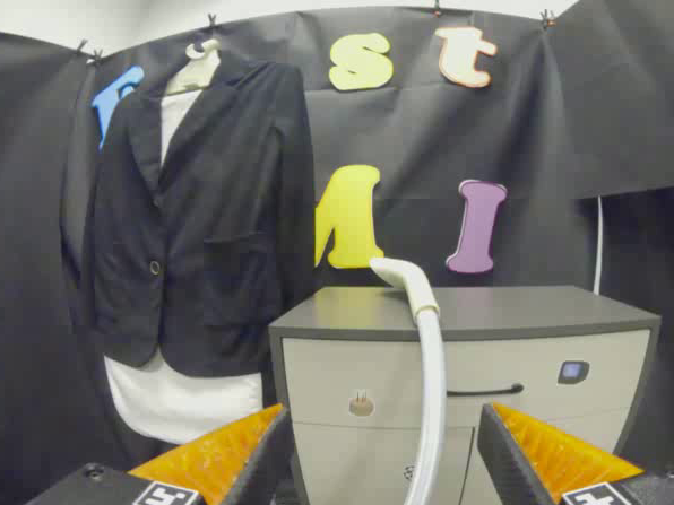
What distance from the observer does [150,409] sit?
0.541 meters

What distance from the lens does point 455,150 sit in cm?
101.8

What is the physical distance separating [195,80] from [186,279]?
0.452 meters

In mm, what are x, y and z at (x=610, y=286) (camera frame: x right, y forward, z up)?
(854, 910, -117)

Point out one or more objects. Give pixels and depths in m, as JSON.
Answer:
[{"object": "grey-topped cabinet", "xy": [554, 313], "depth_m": 0.462}, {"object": "grey cabinet", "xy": [466, 398], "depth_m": 0.422}]

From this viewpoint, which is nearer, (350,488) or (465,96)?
(350,488)

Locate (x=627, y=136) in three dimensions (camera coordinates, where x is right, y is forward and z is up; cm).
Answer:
(75.2, 69.2, 37.7)

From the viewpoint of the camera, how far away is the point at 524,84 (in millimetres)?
981

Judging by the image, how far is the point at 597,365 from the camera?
37.9 centimetres

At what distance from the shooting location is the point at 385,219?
1.036 meters

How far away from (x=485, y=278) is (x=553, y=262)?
230mm

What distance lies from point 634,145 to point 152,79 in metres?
1.163

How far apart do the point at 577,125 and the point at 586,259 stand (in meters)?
0.517

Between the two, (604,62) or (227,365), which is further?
(604,62)

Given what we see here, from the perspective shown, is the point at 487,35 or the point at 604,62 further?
the point at 487,35

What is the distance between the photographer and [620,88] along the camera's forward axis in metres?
0.669

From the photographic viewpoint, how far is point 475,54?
0.997 metres

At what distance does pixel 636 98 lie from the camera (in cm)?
61.1
